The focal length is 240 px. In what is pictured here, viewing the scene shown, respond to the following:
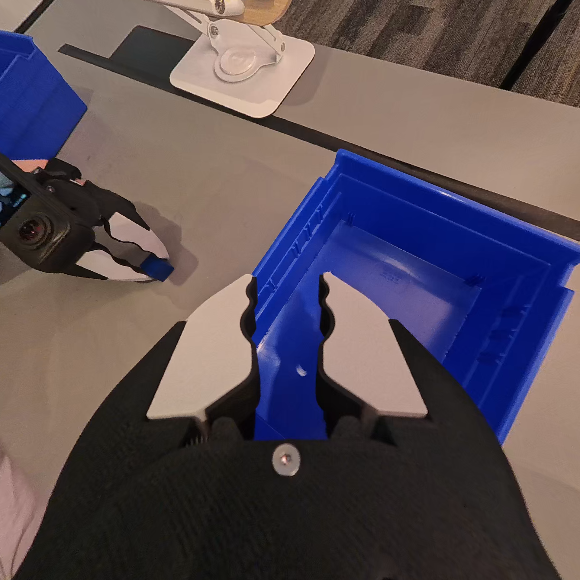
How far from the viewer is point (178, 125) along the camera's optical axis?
41.1 cm

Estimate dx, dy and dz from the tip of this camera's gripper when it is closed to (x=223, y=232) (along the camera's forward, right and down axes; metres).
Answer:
(0.203, -0.095, -0.077)

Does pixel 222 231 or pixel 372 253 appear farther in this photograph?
pixel 222 231

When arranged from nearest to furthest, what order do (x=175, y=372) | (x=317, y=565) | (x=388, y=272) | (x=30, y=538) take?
(x=317, y=565)
(x=175, y=372)
(x=388, y=272)
(x=30, y=538)

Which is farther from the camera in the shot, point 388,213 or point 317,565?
point 388,213

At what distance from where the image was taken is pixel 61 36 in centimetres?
52.3

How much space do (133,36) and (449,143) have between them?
63.1 centimetres

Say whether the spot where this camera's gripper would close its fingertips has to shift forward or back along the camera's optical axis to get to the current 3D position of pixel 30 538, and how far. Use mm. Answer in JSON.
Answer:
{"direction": "forward", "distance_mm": 177}

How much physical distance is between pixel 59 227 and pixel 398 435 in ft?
0.738

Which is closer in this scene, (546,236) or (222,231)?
(546,236)

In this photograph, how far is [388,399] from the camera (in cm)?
6.6

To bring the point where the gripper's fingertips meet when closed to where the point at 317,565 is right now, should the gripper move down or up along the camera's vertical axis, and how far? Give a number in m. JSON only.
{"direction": "down", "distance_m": 0.049}

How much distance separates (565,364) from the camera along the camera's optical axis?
25.0cm

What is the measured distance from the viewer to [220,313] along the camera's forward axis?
0.098 metres

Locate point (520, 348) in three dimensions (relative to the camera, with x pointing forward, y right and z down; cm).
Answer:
(18.3, 17.3, 4.4)

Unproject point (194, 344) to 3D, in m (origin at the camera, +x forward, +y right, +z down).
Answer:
(0.084, -0.033, 0.019)

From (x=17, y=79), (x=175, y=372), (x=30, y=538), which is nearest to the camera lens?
(x=175, y=372)

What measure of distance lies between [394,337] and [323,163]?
332 millimetres

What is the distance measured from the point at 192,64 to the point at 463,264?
1.802ft

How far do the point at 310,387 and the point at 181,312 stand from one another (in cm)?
19.5

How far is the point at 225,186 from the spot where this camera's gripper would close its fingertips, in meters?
0.284

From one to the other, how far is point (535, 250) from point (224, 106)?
45.9 cm

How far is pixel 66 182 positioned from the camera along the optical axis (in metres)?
0.217

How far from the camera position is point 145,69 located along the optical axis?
18.01 inches

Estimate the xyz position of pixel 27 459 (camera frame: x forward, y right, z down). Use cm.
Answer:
(31.2, -33.6, 21.6)

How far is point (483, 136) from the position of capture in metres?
0.324

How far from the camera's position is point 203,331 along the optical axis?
0.089 metres
